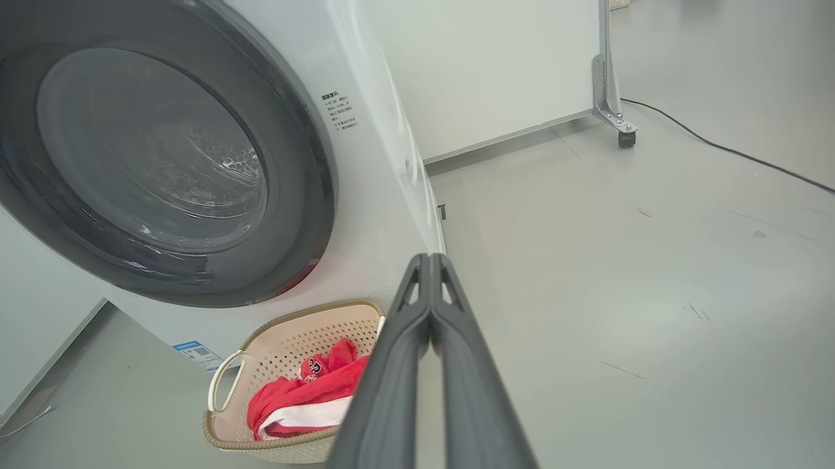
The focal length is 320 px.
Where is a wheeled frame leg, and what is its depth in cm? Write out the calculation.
Location: (604, 113)
Opposite edges: (592, 71), (627, 147)
Size in the image = √((627 − 592)² + (147 − 71)²) = 84 px
Physical size ≈ 24.2 cm
Distance = focal length × physical size / size in the image = 320 × 24.2 / 84 = 92.2 cm
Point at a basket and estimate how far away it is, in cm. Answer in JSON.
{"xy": [300, 336], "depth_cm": 58.1}
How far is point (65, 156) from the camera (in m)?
0.396
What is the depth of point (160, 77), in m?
0.350
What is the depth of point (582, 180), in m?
0.819
